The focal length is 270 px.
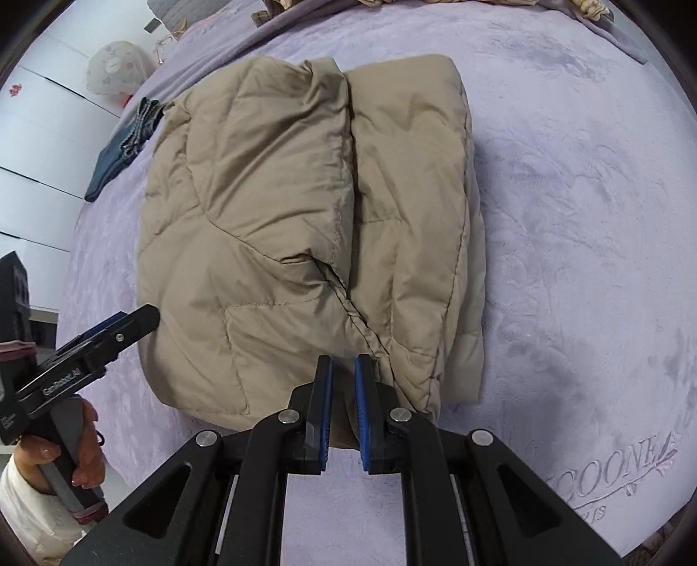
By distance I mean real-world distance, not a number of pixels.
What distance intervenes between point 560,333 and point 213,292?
20.8cm

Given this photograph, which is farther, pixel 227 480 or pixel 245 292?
pixel 245 292

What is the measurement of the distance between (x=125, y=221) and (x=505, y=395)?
1.942 feet

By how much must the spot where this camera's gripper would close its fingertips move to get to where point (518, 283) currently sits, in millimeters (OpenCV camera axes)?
(111, -46, 12)

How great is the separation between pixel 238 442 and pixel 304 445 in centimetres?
2.1

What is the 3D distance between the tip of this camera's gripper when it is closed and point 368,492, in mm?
102

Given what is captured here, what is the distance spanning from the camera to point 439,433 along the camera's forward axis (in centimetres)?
6.9

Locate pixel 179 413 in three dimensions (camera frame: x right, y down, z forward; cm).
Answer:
(-18.7, 13.5, 24.9)

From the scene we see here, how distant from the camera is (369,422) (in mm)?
74

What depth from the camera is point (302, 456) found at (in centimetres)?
6.4

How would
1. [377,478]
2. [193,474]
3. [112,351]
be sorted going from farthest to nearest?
[377,478] > [112,351] > [193,474]

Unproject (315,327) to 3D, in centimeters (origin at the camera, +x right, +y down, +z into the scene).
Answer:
(-1.1, 1.3, 11.7)

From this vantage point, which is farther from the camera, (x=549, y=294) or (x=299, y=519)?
(x=299, y=519)

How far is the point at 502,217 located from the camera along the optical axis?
0.150m

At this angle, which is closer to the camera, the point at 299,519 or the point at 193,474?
the point at 193,474

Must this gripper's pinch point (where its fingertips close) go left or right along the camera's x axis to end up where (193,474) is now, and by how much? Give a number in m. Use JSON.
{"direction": "left", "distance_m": 0.040}

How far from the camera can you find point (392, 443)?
2.76 inches

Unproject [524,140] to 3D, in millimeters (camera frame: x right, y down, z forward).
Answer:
(148, -126, 148)

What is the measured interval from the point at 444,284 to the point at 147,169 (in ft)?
1.821

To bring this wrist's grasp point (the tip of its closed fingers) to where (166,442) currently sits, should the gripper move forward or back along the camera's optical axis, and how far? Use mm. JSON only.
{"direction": "forward", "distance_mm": 118}

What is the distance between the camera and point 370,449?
2.61 inches

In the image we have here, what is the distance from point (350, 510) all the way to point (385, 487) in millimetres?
36

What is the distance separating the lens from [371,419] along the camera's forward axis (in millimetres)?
76

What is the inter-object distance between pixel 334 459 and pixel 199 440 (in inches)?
5.10

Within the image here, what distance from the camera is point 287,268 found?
12.1cm

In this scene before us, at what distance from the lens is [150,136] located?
452 millimetres

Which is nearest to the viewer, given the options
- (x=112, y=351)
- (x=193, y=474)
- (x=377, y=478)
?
(x=193, y=474)
